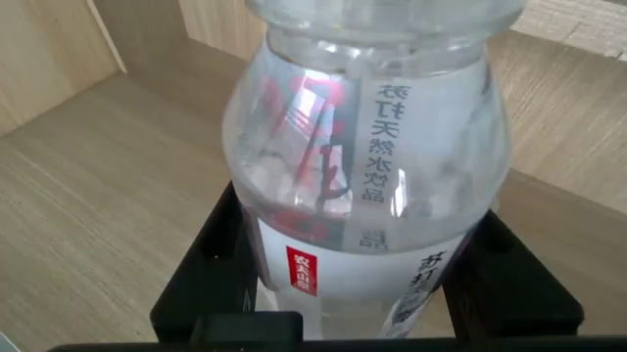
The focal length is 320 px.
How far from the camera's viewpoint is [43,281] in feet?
0.99

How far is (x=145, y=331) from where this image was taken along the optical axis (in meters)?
0.28

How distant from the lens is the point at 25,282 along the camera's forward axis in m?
0.30

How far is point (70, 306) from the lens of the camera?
29.0 cm

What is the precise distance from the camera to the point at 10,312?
284 mm

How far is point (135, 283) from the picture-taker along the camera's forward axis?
1.006 feet

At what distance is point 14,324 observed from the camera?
27.9cm

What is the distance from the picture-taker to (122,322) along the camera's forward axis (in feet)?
0.93

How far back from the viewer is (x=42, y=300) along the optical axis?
0.29m
